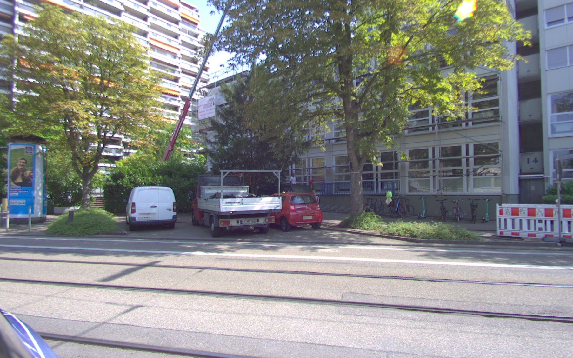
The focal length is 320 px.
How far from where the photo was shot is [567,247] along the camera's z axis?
26.9ft

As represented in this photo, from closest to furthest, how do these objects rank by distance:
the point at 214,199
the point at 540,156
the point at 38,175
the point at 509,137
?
the point at 214,199 → the point at 38,175 → the point at 509,137 → the point at 540,156

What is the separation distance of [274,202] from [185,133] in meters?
44.9

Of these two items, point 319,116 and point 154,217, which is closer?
point 154,217

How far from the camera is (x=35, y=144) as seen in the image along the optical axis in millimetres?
15487

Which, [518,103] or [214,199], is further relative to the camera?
[518,103]

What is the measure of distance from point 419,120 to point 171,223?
1605 cm

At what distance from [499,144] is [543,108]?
304 inches

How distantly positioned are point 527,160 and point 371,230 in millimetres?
19138

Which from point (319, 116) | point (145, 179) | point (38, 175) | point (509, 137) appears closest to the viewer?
point (319, 116)

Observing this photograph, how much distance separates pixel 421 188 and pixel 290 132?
958cm

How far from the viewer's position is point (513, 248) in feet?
26.8

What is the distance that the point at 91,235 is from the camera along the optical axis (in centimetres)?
1114

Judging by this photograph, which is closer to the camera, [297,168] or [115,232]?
[115,232]

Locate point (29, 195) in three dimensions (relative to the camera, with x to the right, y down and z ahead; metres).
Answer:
(-12.48, 0.76, 15.26)

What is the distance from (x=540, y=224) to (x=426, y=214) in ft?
16.2

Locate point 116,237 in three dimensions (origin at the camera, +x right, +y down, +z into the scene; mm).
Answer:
(-5769, 1920, 10672)

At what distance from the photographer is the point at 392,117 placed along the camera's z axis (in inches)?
469

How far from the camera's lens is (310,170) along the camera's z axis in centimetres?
2858

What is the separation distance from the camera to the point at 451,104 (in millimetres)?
12405

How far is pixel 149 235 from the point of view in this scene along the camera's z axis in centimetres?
1088

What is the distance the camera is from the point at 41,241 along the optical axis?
31.1ft

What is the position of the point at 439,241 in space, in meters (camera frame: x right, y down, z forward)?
(4.31, 1.70, 8.94)
